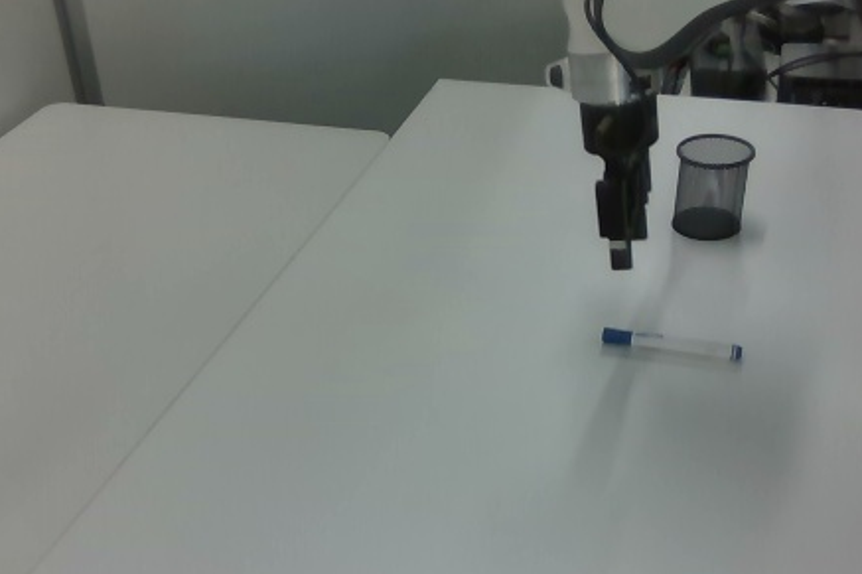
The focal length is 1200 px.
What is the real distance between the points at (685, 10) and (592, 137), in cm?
21.5
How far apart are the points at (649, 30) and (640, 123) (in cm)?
17.3
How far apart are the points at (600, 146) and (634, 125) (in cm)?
3.9
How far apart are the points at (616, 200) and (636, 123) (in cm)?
7.6
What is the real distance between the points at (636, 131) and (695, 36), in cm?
17.6
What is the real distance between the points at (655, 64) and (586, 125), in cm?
16.3
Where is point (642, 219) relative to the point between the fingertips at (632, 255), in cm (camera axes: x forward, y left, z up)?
1.4, -1.4, 4.0
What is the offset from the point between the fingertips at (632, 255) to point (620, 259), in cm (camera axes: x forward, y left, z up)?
-4.6, 2.2, -1.0
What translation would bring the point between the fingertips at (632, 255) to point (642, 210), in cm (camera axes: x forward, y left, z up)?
1.0, -1.3, 4.9
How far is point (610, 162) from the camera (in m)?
1.188
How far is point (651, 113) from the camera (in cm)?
117.3
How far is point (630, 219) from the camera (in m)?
1.205
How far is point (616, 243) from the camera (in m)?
1.216
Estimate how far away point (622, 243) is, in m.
1.214
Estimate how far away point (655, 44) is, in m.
1.010
